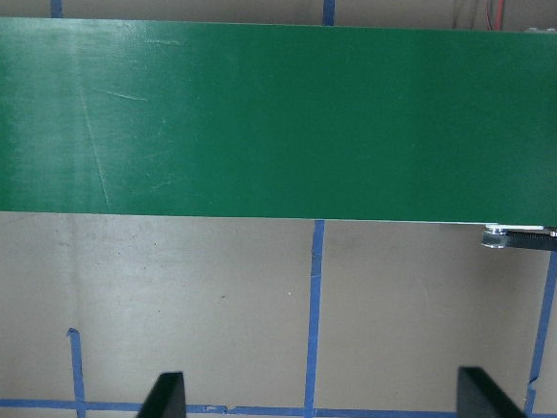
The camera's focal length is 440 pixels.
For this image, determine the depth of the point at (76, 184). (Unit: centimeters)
The distance between the lens and the point at (76, 184) is 35.8 centimetres.

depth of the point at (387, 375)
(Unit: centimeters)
The camera is separated from the point at (387, 375) by 46.5 centimetres.

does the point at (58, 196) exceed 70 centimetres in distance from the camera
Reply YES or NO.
NO

